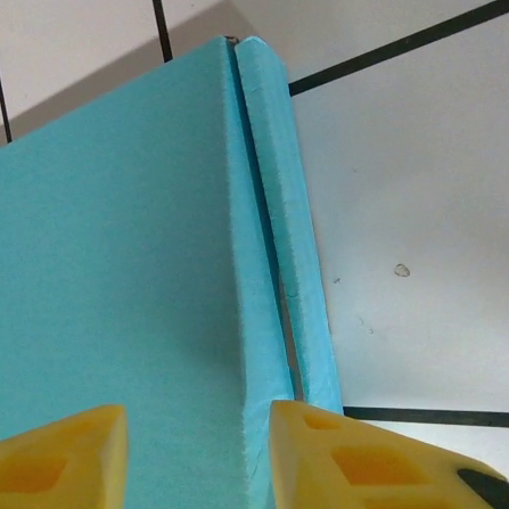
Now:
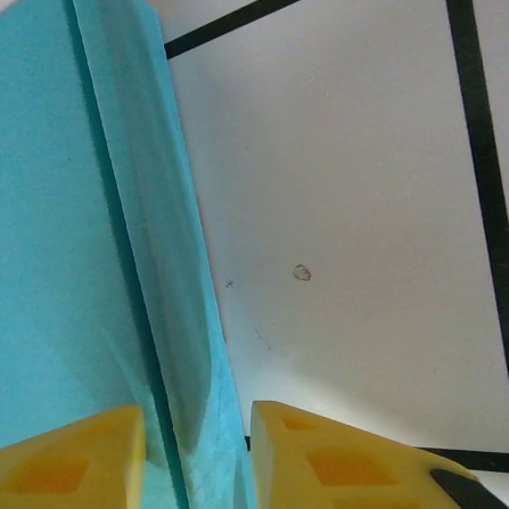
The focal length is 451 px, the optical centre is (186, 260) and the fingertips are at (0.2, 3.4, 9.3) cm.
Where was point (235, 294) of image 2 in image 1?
[341, 288]
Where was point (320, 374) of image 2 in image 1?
[417, 353]
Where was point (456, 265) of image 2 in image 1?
out of view
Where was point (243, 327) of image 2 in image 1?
[348, 315]
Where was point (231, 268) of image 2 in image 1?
[339, 267]
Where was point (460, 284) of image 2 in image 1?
out of view
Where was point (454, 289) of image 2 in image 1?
out of view
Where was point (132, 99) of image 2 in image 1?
[278, 140]
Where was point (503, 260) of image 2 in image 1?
out of view
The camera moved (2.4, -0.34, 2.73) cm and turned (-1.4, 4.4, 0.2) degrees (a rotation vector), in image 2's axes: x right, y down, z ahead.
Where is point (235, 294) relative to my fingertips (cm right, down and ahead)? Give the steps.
In image 1: (341, 288)
Lens distortion: small
Without the rotation = (341, 288) rotated by (1.4, -4.4, -0.2) degrees = (303, 276)
Shift in x = 303 - 235 = 68 px
Pixels from centre = 303 - 186 = 117 px
Depth = (focal length × move right - pixels from centre × move ahead) / shift = (451 × 2.4 - 117 × 2.73) / 68 = (1082.4 - 319.41) / 68 = 762.99 / 68 = 11.2 cm
Right of the camera = (x - centre x) × depth / focal length = (235 - 186) × 11.2 / 451 = 1.2 cm
Down from the camera = (y - centre y) × depth / focal length = (294 - 260) × 11.2 / 451 = 0.8 cm
Offset = (right, down, depth) - fingertips = (1.2, 0.8, 11.2) - (0.2, 3.4, 9.3) = (1.0, -2.6, 1.9) cm
Between the fingers? no
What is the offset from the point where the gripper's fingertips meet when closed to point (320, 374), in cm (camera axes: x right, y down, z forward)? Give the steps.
In image 1: (417, 353)
Lens distortion: small
Without the rotation = (417, 353) rotated by (1.4, -4.4, -0.2) degrees = (374, 338)
Shift in x = 374 - 320 = 54 px
Pixels from centre = 374 - 186 = 188 px
Depth = (focal length × move right - pixels from centre × move ahead) / shift = (451 × 2.4 - 188 × 2.73) / 54 = (1082.4 - 513.24) / 54 = 569.16 / 54 = 10.5 cm
Right of the camera = (x - centre x) × depth / focal length = (320 - 186) × 10.5 / 451 = 3.1 cm
Down from the camera = (y - centre y) × depth / focal length = (374 - 260) × 10.5 / 451 = 2.7 cm
Offset = (right, down, depth) - fingertips = (3.1, 2.7, 10.5) - (0.2, 3.4, 9.3) = (2.9, -0.7, 1.2) cm
Between the fingers? maybe
